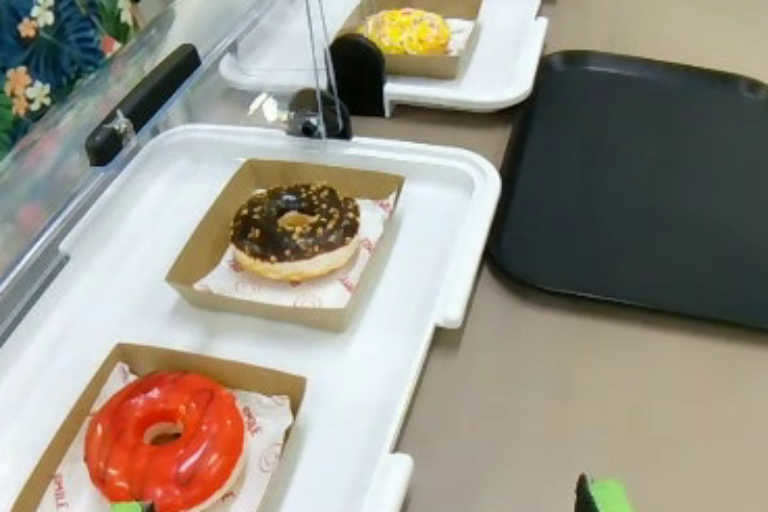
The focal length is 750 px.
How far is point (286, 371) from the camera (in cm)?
43.2
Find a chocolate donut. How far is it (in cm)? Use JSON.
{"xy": [294, 229], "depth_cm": 52.2}
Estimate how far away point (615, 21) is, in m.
0.767
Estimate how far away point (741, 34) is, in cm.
73.5
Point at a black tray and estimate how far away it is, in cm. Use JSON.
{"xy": [658, 186], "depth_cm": 55.6}
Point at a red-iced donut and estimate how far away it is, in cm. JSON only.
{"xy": [165, 446], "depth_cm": 40.5}
